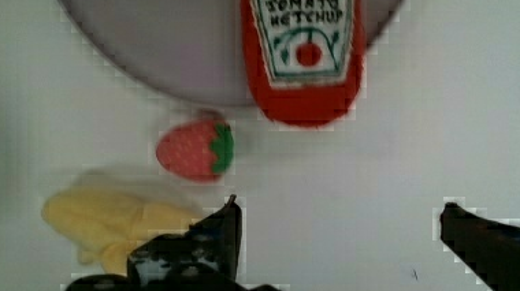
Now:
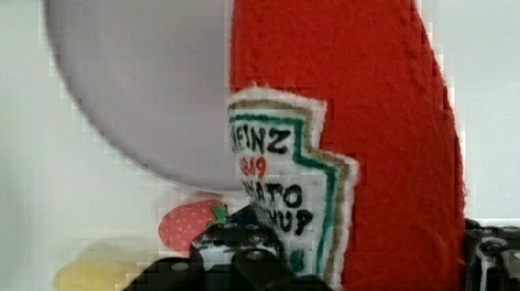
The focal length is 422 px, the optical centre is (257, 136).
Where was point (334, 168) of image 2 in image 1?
moved
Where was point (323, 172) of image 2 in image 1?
moved
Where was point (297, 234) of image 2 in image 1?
moved
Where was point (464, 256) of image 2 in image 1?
on the gripper
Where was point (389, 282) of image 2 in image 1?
out of view
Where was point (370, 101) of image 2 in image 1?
out of view
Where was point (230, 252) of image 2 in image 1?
on the gripper
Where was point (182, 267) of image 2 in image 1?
on the gripper
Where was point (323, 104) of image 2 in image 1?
out of view
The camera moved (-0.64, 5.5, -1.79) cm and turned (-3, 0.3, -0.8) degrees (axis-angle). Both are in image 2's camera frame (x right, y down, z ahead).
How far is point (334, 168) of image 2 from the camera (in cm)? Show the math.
In image 1: it moved, so can't triangulate
Depth ≈ 11.9 cm
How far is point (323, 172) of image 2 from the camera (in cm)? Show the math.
In image 1: it moved, so can't triangulate
Depth ≈ 11.9 cm
